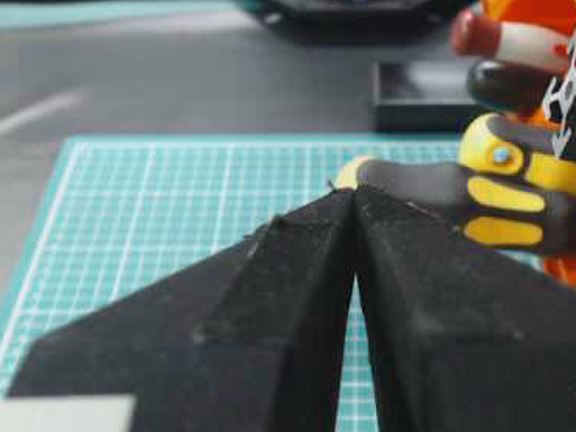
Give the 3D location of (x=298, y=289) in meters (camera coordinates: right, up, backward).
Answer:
(0.001, -0.007, -0.100)

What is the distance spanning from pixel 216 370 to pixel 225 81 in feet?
1.966

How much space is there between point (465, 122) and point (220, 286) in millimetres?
527

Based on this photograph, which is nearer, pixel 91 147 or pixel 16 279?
pixel 16 279

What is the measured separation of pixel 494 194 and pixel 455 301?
21.6 centimetres

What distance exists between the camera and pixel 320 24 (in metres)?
0.721

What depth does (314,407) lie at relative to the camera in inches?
3.11

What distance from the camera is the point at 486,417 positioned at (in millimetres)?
79

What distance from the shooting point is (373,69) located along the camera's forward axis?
673 mm

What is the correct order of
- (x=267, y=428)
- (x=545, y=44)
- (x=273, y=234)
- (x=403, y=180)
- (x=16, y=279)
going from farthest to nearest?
(x=16, y=279) → (x=545, y=44) → (x=403, y=180) → (x=273, y=234) → (x=267, y=428)

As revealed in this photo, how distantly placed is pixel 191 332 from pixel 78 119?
0.577 meters

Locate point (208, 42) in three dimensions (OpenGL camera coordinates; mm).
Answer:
(-56, 121, -711)

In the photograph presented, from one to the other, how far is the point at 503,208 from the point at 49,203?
0.337 m

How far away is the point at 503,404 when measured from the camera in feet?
0.259

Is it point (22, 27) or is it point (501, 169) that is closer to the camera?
point (501, 169)

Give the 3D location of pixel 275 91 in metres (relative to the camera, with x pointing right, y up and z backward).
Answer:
(-0.008, 0.081, -0.658)

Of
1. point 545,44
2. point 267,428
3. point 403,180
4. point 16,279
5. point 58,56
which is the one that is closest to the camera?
point 267,428

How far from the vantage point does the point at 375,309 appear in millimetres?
133

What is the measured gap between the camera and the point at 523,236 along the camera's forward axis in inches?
12.19

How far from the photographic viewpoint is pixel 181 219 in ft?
1.823

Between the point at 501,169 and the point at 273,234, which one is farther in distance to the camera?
the point at 501,169

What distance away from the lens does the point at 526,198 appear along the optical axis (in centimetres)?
31.1

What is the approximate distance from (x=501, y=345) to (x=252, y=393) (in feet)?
0.074
